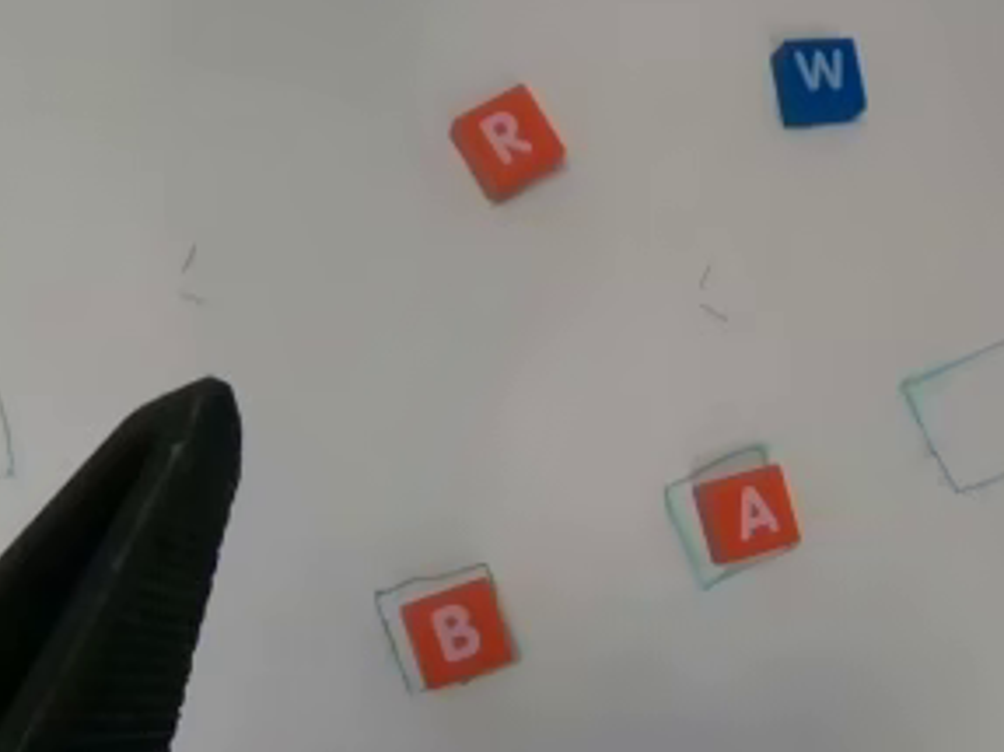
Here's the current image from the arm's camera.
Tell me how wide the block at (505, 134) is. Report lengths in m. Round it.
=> 0.03
